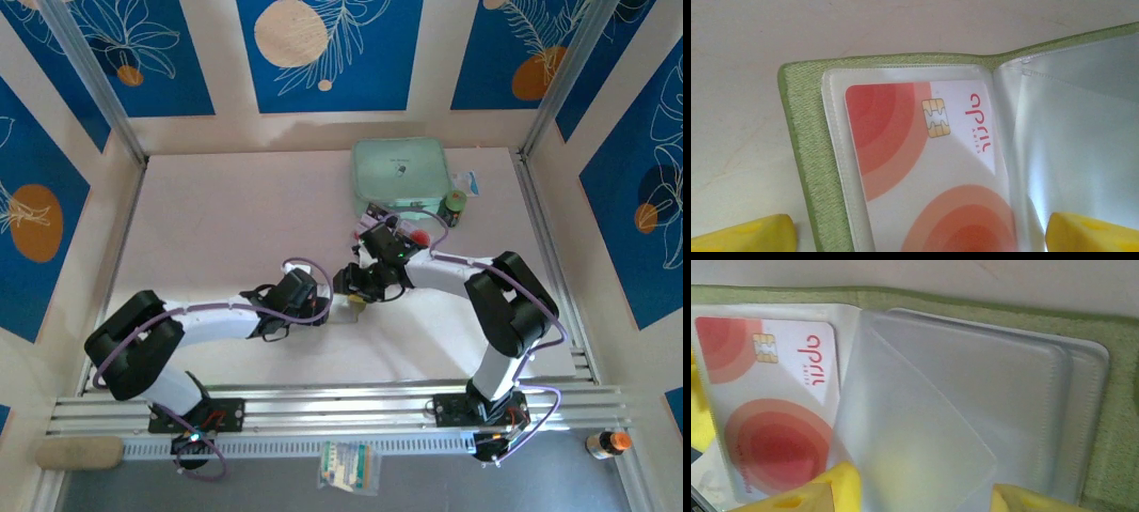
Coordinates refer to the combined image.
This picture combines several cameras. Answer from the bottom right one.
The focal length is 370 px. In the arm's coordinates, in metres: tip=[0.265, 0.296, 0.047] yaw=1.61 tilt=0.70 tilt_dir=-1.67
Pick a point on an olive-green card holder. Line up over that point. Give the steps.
Olive-green card holder: at (1120, 416)
Where the gripper would land: (978, 445)
Gap right in the image ≈ 0.037 m
Gap up in the image ≈ 0.024 m
Image right, in the arm's axes = (cos(yaw), sin(yaw)) = (cos(1.61), sin(1.61)) = (-0.039, 0.999)
Image up, in the arm's axes = (-sin(yaw), cos(yaw)) = (-0.999, -0.039)
Move = gap right · image right + gap up · image up = 0.037 · (-0.039, 0.999) + 0.024 · (-0.999, -0.039) = (-0.025, 0.036) m
Goal = tip + move = (0.265, 0.296) + (-0.025, 0.036) = (0.240, 0.332) m
Distance to move = √((-0.025)² + 0.036²) = 0.044 m
Lined up before moving (within 0.02 m)? 0.044 ≥ 0.02, so no
